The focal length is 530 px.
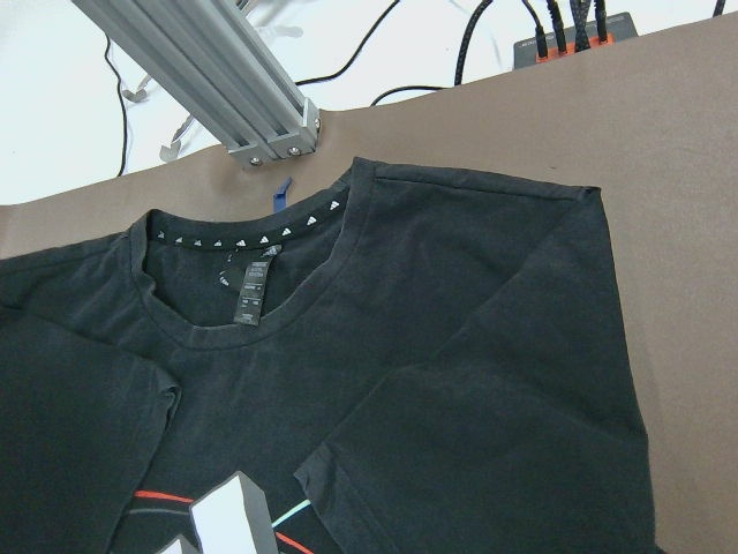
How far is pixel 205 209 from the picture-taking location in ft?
1.352

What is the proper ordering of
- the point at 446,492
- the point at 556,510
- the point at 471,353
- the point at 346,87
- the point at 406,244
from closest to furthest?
the point at 556,510, the point at 446,492, the point at 471,353, the point at 406,244, the point at 346,87

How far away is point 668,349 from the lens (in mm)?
251

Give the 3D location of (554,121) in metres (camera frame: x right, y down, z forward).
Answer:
(0.111, -0.093, 0.322)

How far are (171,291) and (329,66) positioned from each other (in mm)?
322

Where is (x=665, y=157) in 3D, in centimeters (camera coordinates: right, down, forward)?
(15.9, -6.3, 28.7)

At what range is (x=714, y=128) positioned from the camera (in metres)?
0.282

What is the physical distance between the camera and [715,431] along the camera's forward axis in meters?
0.231

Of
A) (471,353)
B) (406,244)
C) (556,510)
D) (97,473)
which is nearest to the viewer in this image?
(556,510)

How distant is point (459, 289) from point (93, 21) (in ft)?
0.811

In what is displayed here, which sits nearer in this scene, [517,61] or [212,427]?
[212,427]

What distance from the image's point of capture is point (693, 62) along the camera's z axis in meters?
0.301

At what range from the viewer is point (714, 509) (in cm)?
22.0

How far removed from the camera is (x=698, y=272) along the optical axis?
258 millimetres

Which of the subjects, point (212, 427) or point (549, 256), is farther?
point (212, 427)

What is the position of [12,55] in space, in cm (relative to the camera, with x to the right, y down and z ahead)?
(-61.0, -37.3, 90.2)

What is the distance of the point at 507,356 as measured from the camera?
277mm

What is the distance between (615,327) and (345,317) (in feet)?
0.486

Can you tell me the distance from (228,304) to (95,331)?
0.123m

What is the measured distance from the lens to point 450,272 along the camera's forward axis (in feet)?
1.008

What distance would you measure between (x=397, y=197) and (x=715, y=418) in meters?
0.202

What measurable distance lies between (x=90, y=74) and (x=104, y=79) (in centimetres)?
3.7

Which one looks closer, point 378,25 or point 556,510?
point 556,510
